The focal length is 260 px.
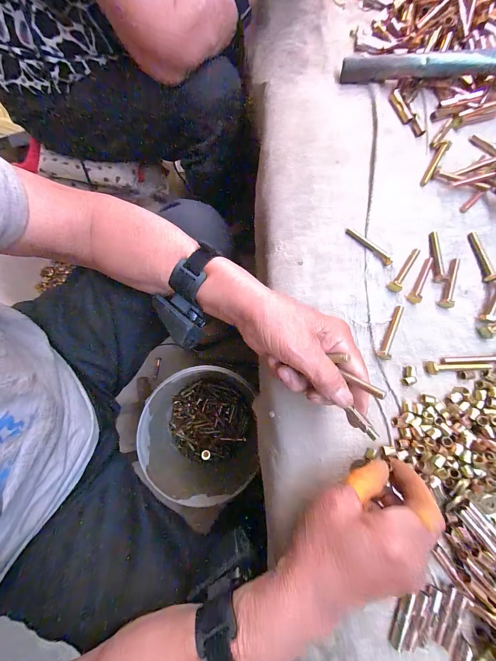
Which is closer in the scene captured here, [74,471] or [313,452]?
[313,452]

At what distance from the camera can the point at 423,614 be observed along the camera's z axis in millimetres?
225

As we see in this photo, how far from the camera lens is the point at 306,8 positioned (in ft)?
1.286

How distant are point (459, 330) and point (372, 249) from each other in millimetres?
135

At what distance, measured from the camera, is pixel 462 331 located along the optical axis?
29.3cm

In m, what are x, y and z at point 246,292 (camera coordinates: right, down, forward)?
(-0.002, -0.034, 0.228)

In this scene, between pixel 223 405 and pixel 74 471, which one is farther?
pixel 223 405

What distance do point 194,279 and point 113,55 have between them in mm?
463

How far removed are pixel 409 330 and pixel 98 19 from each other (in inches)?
24.12

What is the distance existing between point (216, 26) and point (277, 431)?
1.851 ft

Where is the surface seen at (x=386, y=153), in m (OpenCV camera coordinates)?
(0.183, -0.234, 0.340)

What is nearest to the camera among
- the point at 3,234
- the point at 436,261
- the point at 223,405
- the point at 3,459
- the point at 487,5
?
the point at 3,234

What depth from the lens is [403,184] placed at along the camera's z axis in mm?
332

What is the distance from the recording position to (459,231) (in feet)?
1.046

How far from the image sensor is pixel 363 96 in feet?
1.178

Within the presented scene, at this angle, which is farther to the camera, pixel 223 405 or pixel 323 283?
pixel 223 405

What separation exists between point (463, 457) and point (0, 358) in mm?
437

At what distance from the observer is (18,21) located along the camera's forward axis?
0.389 m

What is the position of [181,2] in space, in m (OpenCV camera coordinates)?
(-0.090, -0.447, 0.349)

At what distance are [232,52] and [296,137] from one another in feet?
0.668

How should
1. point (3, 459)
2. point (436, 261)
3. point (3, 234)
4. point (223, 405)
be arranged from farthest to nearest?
point (223, 405), point (436, 261), point (3, 459), point (3, 234)

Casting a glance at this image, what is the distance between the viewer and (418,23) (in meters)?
0.358

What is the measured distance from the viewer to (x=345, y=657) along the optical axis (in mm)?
217
